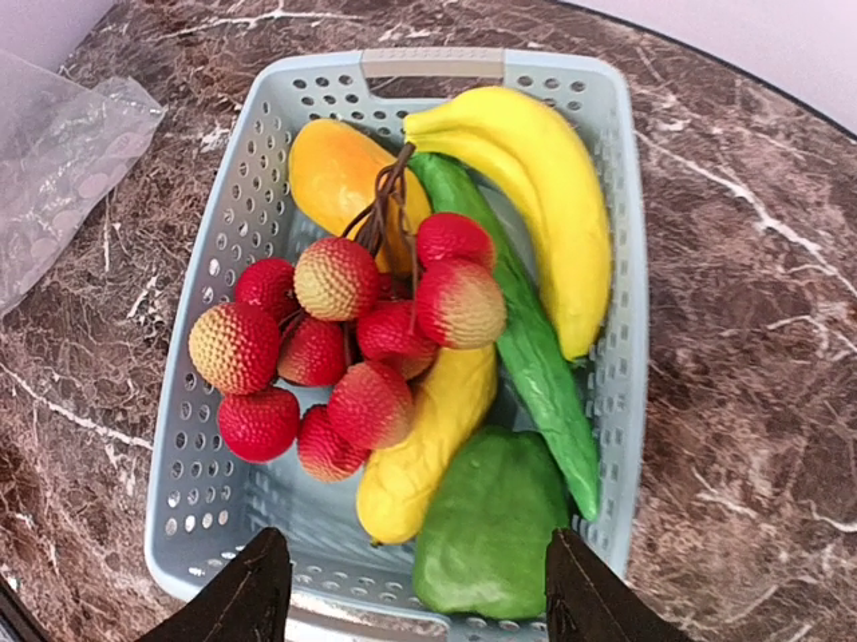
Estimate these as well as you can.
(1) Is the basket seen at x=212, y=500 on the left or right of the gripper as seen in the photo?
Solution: Left
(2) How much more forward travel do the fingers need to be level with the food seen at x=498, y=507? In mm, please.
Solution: 68 millimeters
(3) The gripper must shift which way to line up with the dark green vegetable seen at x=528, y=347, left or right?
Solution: Right
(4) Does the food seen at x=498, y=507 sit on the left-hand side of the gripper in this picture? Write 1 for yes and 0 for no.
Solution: 0
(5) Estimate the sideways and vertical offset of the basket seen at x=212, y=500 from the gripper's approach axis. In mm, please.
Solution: Left: 112 millimeters, down: 96 millimeters
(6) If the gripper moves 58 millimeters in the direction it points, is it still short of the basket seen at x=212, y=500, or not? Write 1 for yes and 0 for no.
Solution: 1
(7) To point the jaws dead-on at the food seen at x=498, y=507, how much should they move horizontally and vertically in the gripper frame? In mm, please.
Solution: Right: 34 millimeters, down: 61 millimeters
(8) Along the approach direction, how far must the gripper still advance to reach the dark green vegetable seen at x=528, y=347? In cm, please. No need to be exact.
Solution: 12 centimeters
